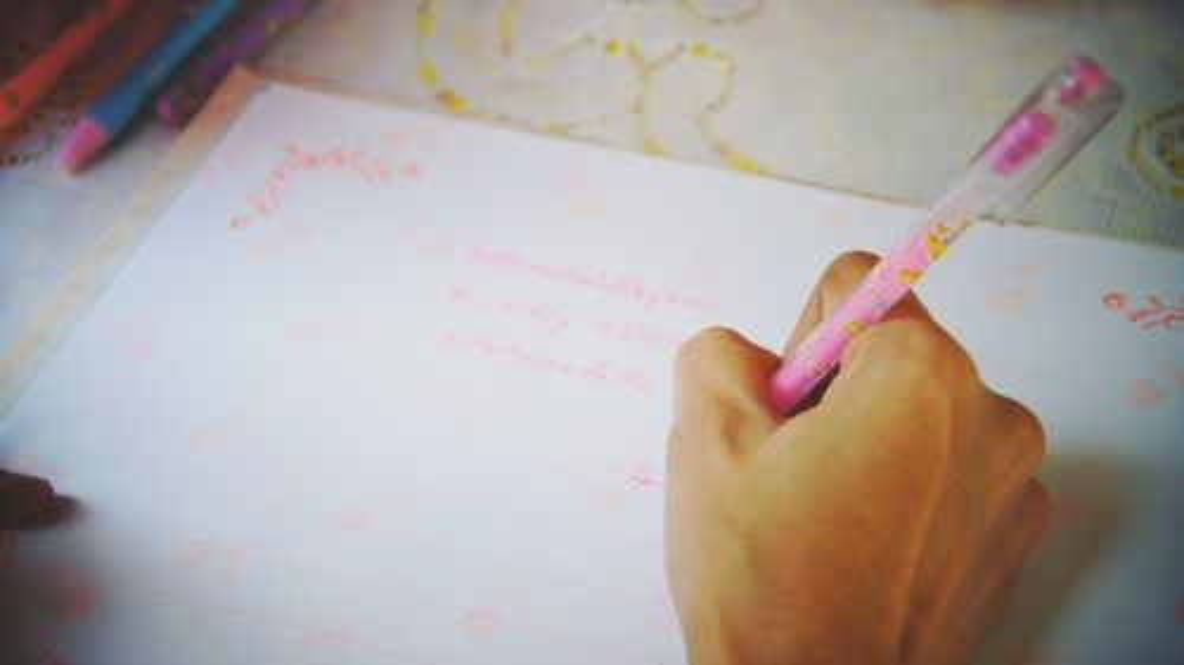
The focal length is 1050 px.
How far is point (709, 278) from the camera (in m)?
0.369
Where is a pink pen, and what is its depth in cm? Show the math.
Position in the image: (960, 209)
Edges: (770, 398), (1102, 72)
Size in pixels = sqrt((1102 - 770)^2 + (398 - 72)^2) = 465 px
Physical size: about 10.5 cm
Distance = focal length * physical size / size in pixels = 1050 * 10.5 / 465 = 23.7 cm
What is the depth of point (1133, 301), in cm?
35.3
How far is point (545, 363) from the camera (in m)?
0.353
